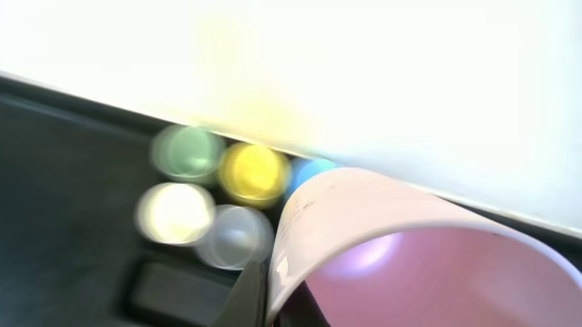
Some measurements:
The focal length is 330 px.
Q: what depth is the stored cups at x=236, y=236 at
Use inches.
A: 15.5 in
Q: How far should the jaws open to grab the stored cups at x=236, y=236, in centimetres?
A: 7.4 cm
